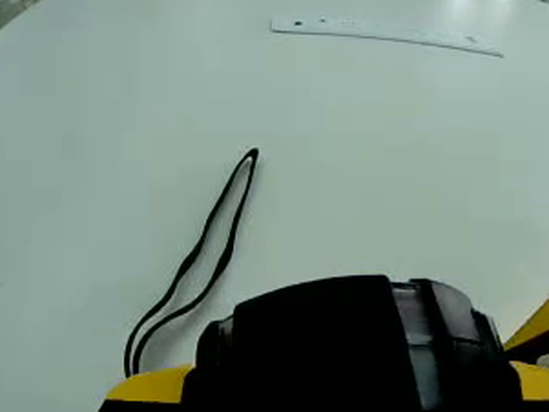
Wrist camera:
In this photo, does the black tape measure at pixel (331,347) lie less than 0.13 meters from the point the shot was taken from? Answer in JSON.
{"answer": true}

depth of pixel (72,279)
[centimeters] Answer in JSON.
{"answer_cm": 17}

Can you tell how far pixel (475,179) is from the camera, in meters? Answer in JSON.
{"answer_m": 0.23}

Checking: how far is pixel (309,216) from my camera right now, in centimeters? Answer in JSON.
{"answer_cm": 20}

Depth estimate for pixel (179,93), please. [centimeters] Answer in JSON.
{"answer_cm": 29}

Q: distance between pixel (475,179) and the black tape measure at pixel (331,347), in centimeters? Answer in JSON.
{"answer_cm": 20}

